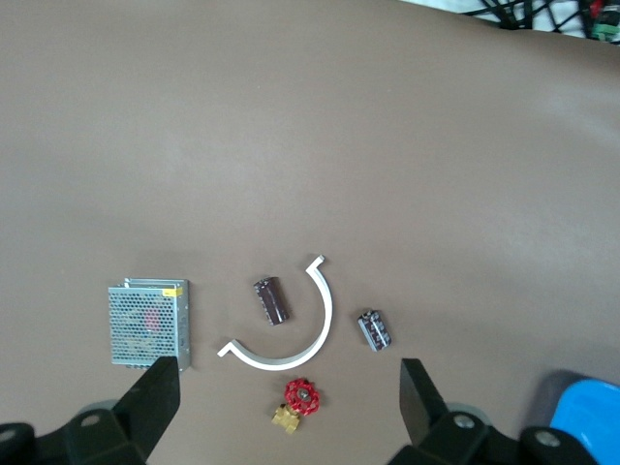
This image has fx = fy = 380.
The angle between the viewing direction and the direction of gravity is 7°.
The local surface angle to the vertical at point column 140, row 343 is 88°.
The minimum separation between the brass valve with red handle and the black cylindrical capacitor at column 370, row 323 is 3.9 in.
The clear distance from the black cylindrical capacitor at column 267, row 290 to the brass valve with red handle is 3.2 in.
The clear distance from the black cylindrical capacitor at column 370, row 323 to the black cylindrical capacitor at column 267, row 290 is 3.7 in.
